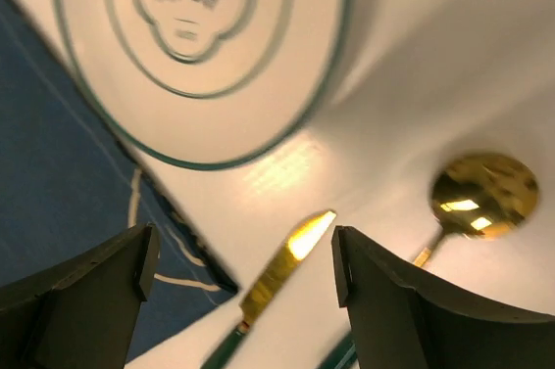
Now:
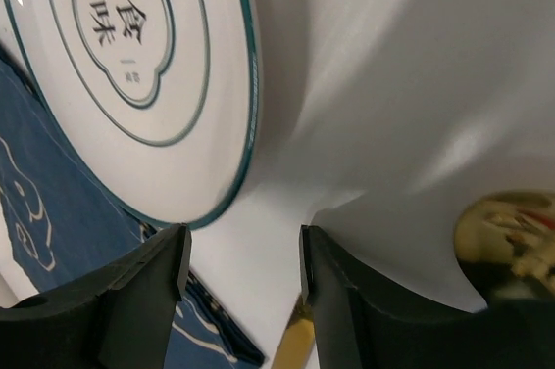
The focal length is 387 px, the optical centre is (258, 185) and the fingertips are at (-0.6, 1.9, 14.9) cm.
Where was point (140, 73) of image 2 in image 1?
[195, 33]
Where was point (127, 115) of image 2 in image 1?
[164, 65]
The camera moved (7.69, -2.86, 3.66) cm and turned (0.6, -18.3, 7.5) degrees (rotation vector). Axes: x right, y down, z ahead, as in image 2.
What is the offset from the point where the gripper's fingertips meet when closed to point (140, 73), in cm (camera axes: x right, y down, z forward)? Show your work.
Match in image 1: (195, 33)
Lens distortion: small
Corrected for the turn = (195, 33) rotated by (-0.6, 18.3, -7.5) degrees = (300, 40)
Parallax in x = 300 - 140 = 160 px
Pixels from centre = 300 - 258 = 42 px
Depth = (focal length * move right - pixels from centre * move ahead) / parallax = (387 * 7.69 - 42 * 3.66) / 160 = (2976.03 - 153.72) / 160 = 2822.31 / 160 = 17.6 cm
Right of the camera = (x - centre x) * depth / focal length = (140 - 258) * 17.6 / 387 = -5.4 cm
Down from the camera = (y - centre y) * depth / focal length = (73 - 185) * 17.6 / 387 = -5.1 cm
Offset = (right, down, depth) - fingertips = (-5.4, -5.1, 17.6) - (-0.6, 1.9, 14.9) = (-4.8, -7.0, 2.7) cm
Between the fingers? no
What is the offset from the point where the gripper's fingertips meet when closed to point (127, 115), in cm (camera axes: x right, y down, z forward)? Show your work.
Match in image 1: (164, 65)
Lens distortion: small
Corrected for the turn = (164, 65) rotated by (-0.6, 18.3, -7.5) degrees = (275, 78)
Parallax in x = 275 - 127 = 148 px
Pixels from centre = 275 - 258 = 17 px
Depth = (focal length * move right - pixels from centre * move ahead) / parallax = (387 * 7.69 - 17 * 3.66) / 148 = (2976.03 - 62.22) / 148 = 2913.81 / 148 = 19.7 cm
Right of the camera = (x - centre x) * depth / focal length = (127 - 258) * 19.7 / 387 = -6.7 cm
Down from the camera = (y - centre y) * depth / focal length = (115 - 185) * 19.7 / 387 = -3.6 cm
Offset = (right, down, depth) - fingertips = (-6.7, -3.6, 19.7) - (-0.6, 1.9, 14.9) = (-6.1, -5.5, 4.8) cm
Between the fingers? no
